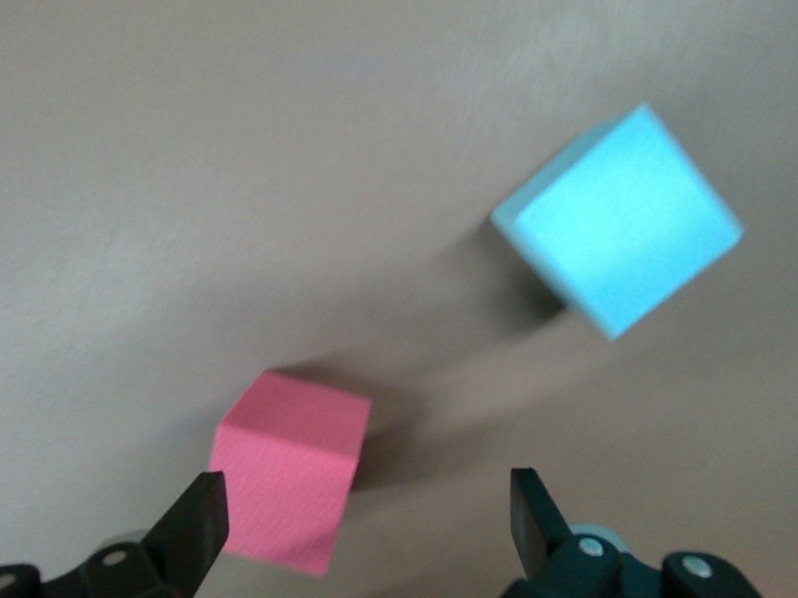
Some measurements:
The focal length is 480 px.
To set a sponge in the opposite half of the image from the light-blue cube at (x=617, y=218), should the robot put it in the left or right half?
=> Left
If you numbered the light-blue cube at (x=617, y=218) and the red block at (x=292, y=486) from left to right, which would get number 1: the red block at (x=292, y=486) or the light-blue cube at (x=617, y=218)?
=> The red block
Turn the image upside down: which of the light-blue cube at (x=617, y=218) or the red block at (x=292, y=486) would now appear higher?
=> The red block
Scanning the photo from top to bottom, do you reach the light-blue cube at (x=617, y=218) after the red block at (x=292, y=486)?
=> No
